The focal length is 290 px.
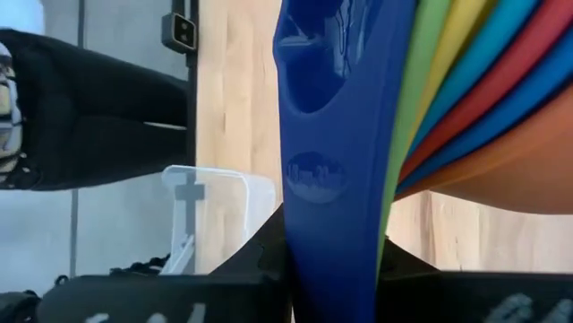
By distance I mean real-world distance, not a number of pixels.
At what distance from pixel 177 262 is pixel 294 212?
1.342 feet

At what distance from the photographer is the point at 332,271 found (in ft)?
0.203

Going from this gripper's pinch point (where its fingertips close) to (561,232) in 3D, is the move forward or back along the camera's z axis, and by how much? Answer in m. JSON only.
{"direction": "forward", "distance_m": 0.159}

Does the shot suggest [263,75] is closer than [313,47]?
No

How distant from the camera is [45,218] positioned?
7.042 ft

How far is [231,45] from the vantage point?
434mm

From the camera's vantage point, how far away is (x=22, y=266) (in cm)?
224.3

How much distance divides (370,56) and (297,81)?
0.026 meters

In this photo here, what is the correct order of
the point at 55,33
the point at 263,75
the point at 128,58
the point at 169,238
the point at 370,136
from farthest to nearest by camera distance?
the point at 55,33, the point at 128,58, the point at 169,238, the point at 263,75, the point at 370,136

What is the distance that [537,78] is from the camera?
0.194 feet

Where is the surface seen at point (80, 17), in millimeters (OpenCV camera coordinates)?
(-1464, -1048, 2067)

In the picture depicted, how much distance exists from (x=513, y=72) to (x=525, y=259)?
0.310 metres

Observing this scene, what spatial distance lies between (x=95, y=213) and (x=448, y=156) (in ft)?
7.402

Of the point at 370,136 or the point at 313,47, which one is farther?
the point at 313,47

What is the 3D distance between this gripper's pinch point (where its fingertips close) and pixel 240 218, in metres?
0.319

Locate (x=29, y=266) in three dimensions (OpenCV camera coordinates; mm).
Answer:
(-1951, 780, 2207)

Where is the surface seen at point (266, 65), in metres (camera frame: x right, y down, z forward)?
(-0.025, -0.138, 0.407)

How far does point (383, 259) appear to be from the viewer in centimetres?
6.4

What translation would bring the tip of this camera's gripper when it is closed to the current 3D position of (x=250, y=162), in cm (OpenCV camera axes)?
(-5.8, -2.0, 30.1)

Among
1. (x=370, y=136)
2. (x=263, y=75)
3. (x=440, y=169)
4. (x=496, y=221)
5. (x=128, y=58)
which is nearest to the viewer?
(x=370, y=136)

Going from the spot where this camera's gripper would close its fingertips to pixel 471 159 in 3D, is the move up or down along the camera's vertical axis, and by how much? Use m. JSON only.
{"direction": "up", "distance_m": 0.020}

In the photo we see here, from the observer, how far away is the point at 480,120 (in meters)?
0.065

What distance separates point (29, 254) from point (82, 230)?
0.697 metres

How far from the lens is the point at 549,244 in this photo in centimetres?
27.2

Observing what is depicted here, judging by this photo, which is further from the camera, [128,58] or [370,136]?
[128,58]

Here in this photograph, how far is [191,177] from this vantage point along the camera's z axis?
45.0cm

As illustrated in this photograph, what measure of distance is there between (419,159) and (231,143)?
0.373 metres
